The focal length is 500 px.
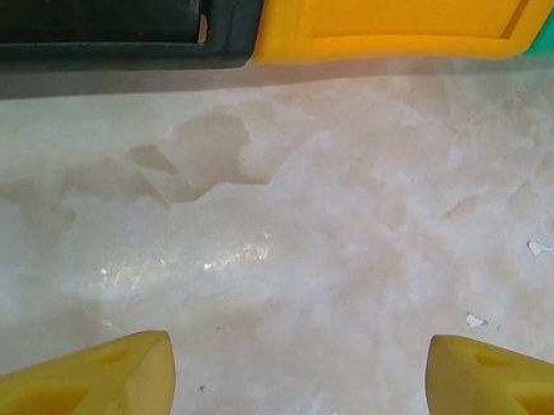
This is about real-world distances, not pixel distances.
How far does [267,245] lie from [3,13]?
9.9 cm

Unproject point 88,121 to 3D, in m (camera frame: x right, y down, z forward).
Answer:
(-0.056, -0.026, 0.147)

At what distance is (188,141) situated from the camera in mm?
159

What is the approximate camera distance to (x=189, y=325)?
0.153 meters

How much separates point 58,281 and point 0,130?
4.4cm

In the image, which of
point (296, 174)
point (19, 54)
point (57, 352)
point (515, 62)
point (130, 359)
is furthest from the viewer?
point (515, 62)

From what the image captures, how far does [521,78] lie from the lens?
0.770ft

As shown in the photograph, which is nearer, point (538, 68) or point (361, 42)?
point (361, 42)

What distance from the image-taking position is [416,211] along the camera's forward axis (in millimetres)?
195

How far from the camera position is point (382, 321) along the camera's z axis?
18.2 cm

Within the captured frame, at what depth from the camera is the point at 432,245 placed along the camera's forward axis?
197mm

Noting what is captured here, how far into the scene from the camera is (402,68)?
202 millimetres

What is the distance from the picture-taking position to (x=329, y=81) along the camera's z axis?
0.186 metres

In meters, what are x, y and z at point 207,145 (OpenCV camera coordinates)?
(-0.023, -0.020, 0.162)

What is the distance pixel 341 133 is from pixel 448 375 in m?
0.117

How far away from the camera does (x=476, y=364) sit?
7.7 cm

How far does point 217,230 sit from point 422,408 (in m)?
0.102

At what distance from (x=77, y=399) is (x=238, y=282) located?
0.291ft

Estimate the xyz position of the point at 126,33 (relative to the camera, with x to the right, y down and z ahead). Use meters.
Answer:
(-0.037, -0.043, 0.120)

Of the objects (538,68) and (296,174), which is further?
(538,68)

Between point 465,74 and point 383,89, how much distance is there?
1.95 inches

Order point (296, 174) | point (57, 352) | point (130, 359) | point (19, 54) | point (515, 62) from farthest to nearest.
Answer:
point (515, 62) > point (296, 174) > point (57, 352) > point (19, 54) > point (130, 359)

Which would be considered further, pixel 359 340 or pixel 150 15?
pixel 359 340
